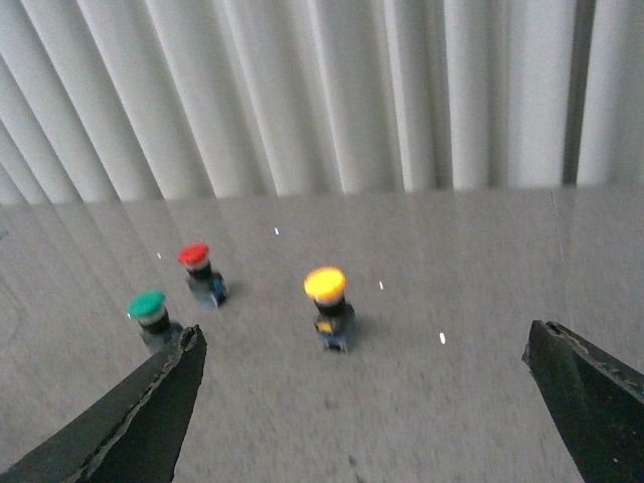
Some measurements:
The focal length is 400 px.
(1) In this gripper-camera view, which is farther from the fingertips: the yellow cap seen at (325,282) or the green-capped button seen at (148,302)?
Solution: The green-capped button.
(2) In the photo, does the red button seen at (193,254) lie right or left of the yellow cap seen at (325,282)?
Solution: Left.
